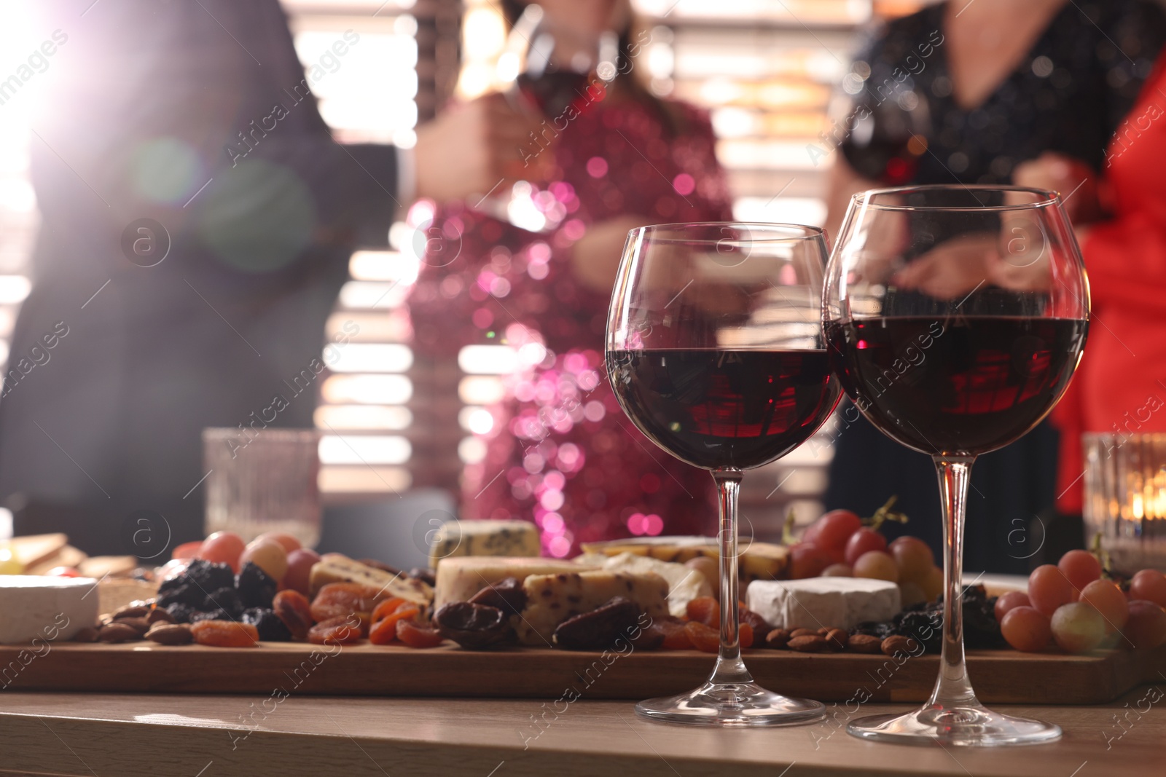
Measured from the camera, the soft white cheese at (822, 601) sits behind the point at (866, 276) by 10.9 cm.
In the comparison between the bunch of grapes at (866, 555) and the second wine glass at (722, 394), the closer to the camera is the second wine glass.
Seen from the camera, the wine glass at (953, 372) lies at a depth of 62.8 cm.
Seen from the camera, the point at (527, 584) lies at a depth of 74.3 cm.
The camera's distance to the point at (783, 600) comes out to 75.0 cm.
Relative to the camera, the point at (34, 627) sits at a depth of 73.8 cm.
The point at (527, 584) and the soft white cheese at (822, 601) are 13.2 cm apart.
